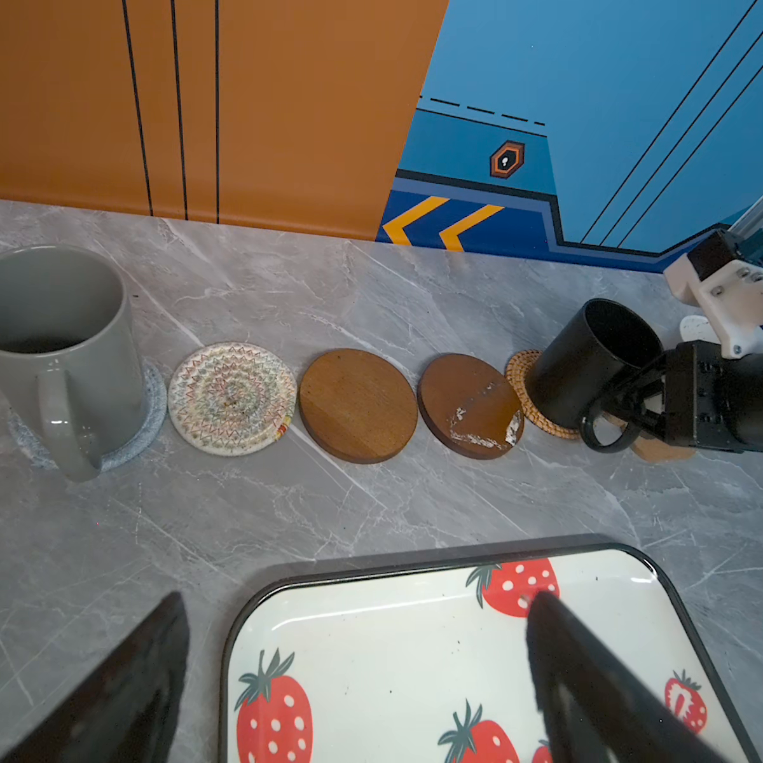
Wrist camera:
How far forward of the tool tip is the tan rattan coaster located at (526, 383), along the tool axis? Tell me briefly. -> 34.0 centimeters forward.
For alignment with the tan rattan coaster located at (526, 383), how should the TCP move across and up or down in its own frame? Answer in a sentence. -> Move the gripper 18.2 centimeters right and 12.4 centimeters down.
